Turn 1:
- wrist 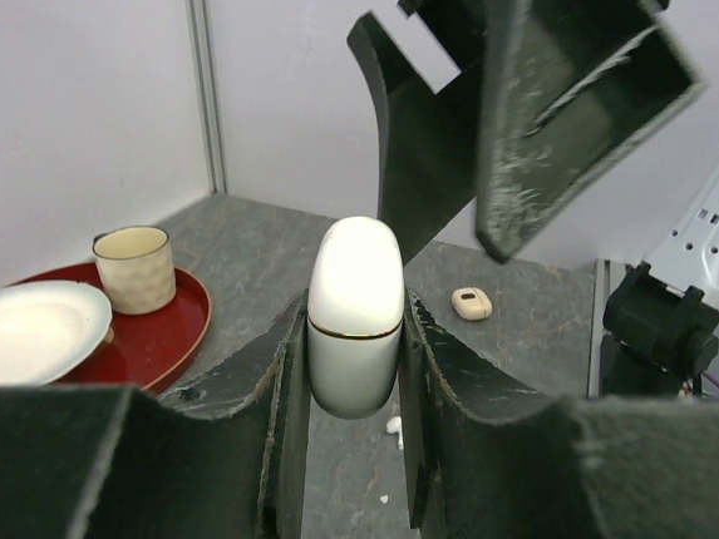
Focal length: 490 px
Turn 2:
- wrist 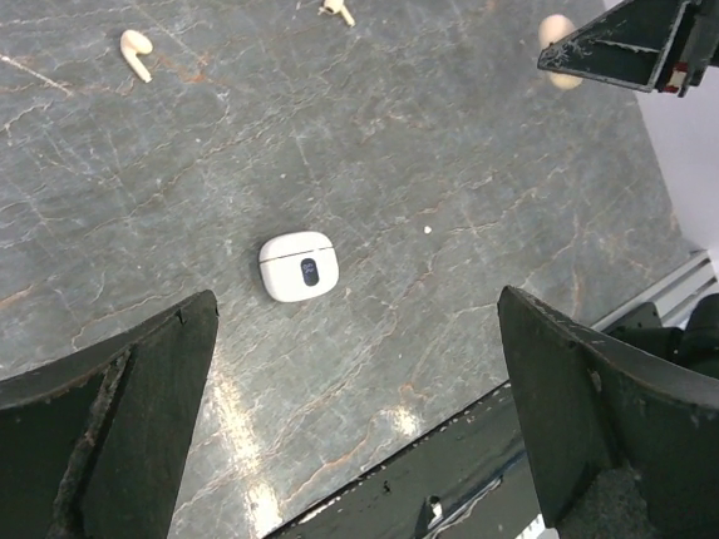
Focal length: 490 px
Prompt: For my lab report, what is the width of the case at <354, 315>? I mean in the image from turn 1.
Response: 0.9 inches

